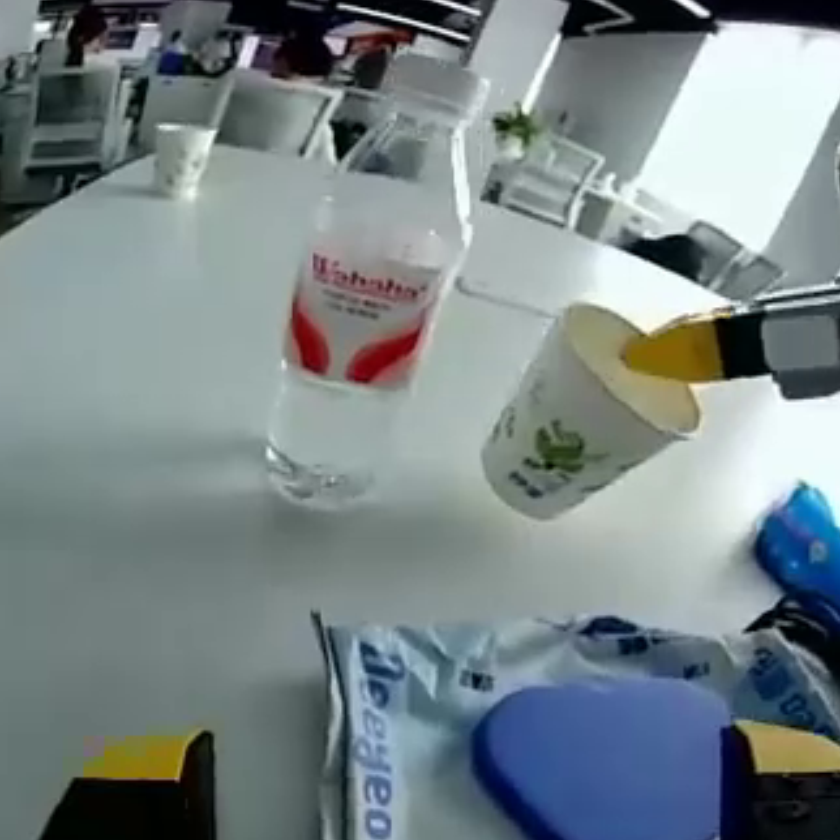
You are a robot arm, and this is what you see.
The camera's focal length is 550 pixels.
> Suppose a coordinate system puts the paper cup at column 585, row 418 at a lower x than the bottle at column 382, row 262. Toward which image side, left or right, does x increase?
left
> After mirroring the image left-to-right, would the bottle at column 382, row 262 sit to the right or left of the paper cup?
right
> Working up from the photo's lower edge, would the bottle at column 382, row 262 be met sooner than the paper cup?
no
